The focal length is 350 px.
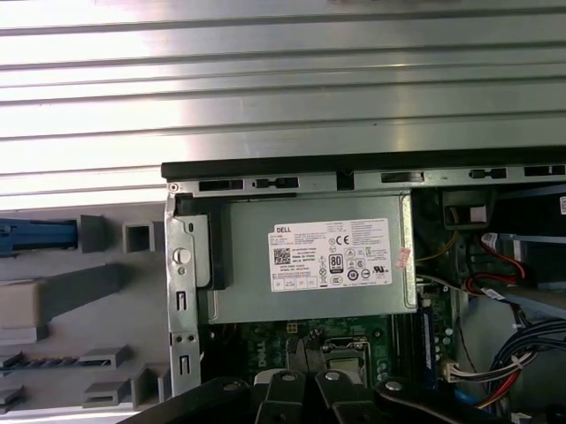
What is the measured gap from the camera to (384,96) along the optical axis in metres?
0.388

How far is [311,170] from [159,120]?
0.790ft

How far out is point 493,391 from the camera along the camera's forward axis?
0.318m

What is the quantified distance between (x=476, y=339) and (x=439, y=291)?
6.9 centimetres

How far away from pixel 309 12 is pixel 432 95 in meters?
0.167

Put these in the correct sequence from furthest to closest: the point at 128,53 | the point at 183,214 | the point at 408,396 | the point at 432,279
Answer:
the point at 128,53 > the point at 432,279 > the point at 183,214 > the point at 408,396

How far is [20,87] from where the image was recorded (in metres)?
0.379

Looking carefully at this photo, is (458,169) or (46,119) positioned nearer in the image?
(458,169)

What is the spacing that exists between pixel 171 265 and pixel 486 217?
20.2cm

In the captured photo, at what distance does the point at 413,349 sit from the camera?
35.3 cm

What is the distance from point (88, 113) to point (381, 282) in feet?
1.158

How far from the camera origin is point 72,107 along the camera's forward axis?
0.380 m

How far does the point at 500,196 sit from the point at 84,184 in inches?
16.25

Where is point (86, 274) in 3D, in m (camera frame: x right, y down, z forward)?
(-0.174, 0.052, 0.306)

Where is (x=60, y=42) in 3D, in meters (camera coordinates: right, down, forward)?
(-0.245, -0.191, 0.381)

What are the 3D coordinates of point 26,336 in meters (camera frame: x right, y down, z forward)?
(-0.262, 0.123, 0.352)

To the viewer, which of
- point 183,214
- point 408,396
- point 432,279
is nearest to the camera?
point 408,396

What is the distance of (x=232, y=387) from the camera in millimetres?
104

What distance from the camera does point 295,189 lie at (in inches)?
8.40

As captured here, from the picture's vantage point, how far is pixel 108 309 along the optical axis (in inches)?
14.44

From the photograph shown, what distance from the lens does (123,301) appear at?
0.368m

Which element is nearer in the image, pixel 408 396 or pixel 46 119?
pixel 408 396

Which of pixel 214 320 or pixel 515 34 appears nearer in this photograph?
pixel 214 320
